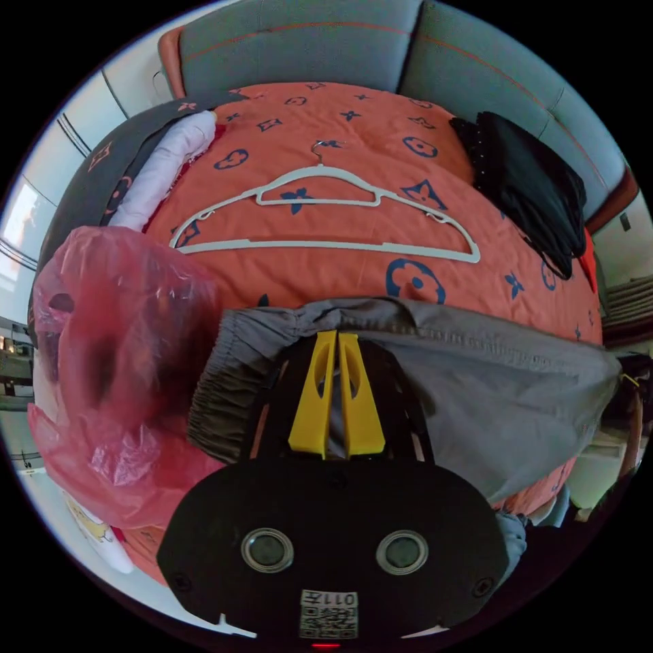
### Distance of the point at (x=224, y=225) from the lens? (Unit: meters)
That's 0.230 meters.

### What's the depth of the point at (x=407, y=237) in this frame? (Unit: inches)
It's 8.9 inches away.

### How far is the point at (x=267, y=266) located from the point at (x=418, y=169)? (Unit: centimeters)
It's about 31.8 centimeters.

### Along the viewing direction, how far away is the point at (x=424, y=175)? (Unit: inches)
Depth: 9.6 inches.

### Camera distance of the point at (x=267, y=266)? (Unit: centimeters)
I'd estimate 22.0 centimeters.

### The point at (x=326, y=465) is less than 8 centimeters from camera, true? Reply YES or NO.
YES.

